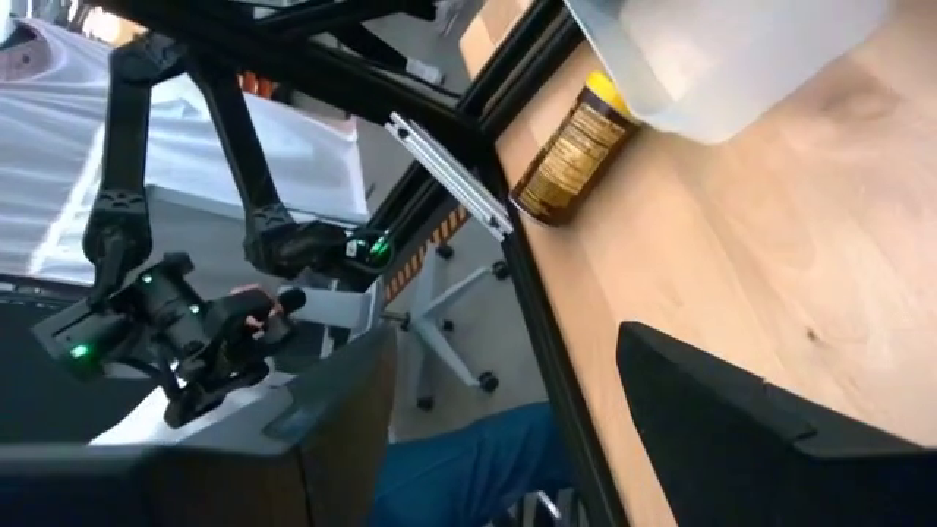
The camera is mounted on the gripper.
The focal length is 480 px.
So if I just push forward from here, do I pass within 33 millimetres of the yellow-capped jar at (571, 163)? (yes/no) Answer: no
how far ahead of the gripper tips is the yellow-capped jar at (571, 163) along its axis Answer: 24.2 centimetres
